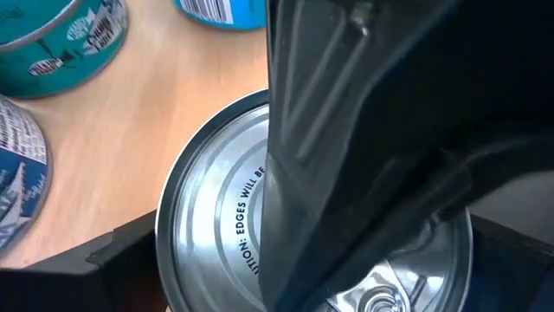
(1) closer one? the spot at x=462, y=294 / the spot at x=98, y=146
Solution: The spot at x=462, y=294
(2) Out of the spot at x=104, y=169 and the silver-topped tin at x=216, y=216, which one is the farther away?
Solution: The spot at x=104, y=169
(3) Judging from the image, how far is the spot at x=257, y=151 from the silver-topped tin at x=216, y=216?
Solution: 2.3 cm
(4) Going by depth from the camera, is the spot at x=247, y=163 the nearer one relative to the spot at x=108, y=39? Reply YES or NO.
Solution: YES
